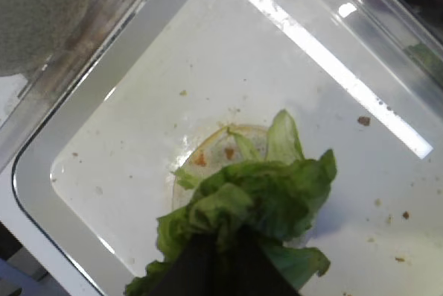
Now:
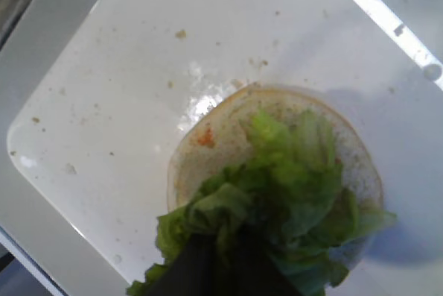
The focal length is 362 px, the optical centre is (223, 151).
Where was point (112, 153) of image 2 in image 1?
[131, 176]
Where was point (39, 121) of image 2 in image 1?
[77, 155]
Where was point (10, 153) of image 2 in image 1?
[52, 180]
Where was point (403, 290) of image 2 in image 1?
[342, 267]
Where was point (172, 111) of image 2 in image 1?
[176, 144]
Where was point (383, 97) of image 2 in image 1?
[314, 130]
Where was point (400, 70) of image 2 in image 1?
[323, 113]
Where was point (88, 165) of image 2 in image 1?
[112, 186]
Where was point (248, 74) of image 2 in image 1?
[227, 117]
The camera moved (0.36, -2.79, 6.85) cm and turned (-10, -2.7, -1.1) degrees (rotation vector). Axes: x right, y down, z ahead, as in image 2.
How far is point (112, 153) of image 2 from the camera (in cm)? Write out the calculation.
In image 1: (131, 176)
Lens distortion: small
Corrected for the turn = (131, 176) rotated by (10, 2.7, 1.1) degrees = (149, 111)
Parallax in y = 111 - 153 = -42 px
Pixels from centre = 111 - 151 = -40 px
Depth = (focal length * move down - pixels from centre * move ahead) / parallax = (362 * (-2.79) - (-40) * 6.85) / (-42) = (-1009.98 - (-274)) / (-42) = -735.98 / (-42) = 17.5 cm
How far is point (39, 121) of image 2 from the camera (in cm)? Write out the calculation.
In image 1: (77, 155)
Lens distortion: small
Corrected for the turn = (77, 155) rotated by (10, 2.7, 1.1) degrees = (95, 89)
Parallax in x = 95 - 39 = 56 px
Pixels from centre = 95 - 223 = -128 px
Depth = (focal length * move right - pixels from centre * move ahead) / parallax = (362 * 0.36 - (-128) * 6.85) / 56 = (130.32 - (-876.8)) / 56 = 1007.12 / 56 = 18.0 cm
